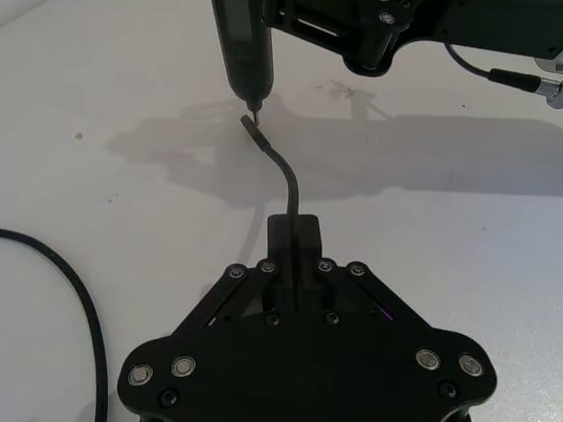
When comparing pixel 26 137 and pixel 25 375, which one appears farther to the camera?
pixel 26 137

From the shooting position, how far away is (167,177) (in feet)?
0.828

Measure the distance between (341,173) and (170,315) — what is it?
4.90 inches

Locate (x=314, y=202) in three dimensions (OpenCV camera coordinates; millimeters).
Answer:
(19, -5, 235)

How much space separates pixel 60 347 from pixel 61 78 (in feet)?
0.710

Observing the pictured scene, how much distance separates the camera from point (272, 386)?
0.302 feet

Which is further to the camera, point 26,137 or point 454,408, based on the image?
point 26,137

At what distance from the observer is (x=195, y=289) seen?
209 mm

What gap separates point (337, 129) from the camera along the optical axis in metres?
0.267

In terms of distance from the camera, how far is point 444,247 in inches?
8.41

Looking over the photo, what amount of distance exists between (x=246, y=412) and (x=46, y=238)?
19.3 centimetres

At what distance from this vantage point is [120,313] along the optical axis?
8.05 inches

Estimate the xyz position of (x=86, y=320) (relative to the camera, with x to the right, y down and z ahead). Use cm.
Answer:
(-9.6, 5.4, 20.3)

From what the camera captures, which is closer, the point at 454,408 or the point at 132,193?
the point at 454,408

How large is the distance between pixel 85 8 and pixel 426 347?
41.2 cm

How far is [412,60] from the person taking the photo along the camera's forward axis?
304 mm

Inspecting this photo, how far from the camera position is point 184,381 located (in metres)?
0.094
